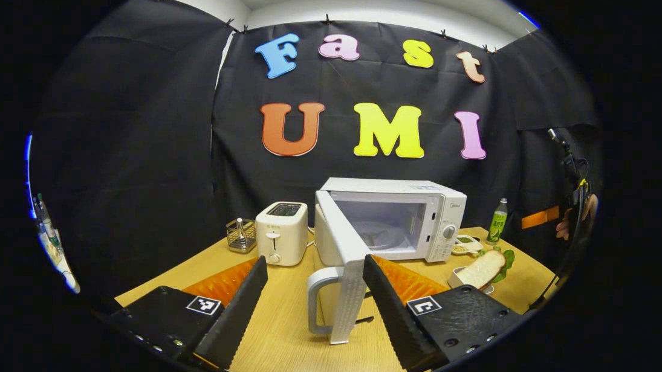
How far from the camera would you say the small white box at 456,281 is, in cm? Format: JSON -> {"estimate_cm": 34.1}
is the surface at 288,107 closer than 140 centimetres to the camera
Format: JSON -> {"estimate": true}
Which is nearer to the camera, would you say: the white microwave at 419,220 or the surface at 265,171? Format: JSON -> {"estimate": "white microwave at 419,220"}
